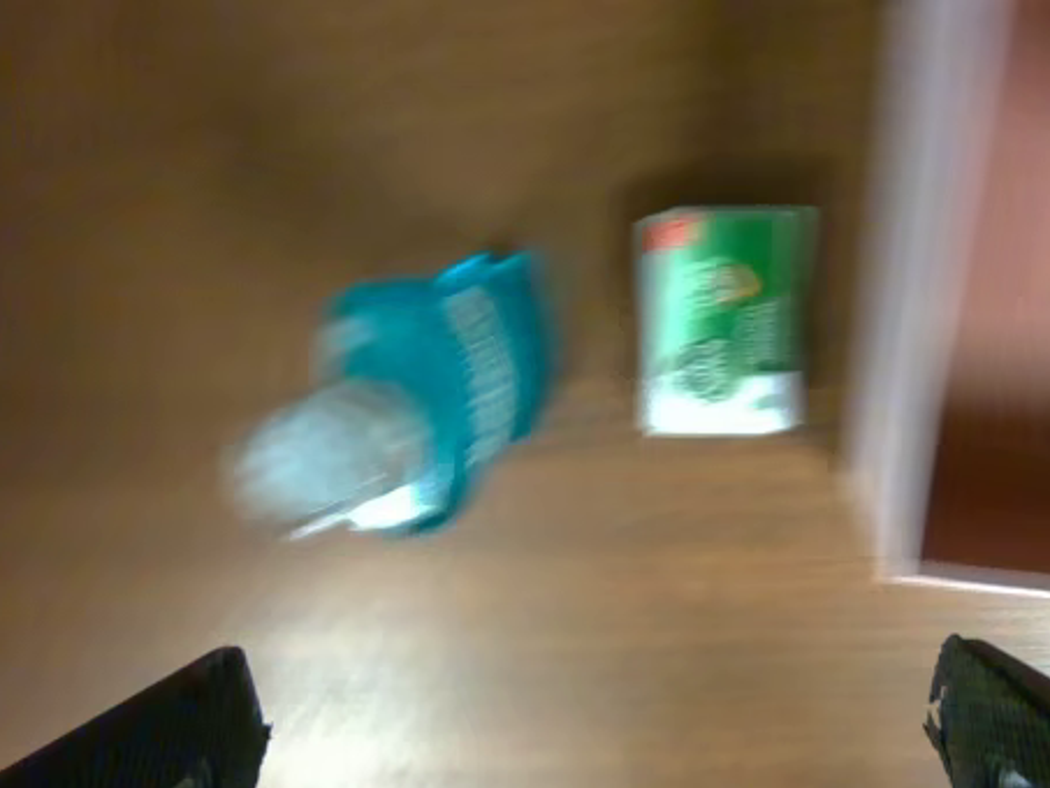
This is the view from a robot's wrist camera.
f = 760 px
Prompt: What's the z-distance of the green soap packet located at (722, 256) from the camera, in centimeters? Number only.
Response: 28.9

Prompt: gripper aperture needed for the green soap packet located at (722, 256), in centimeters? Number only.
Response: 6.6

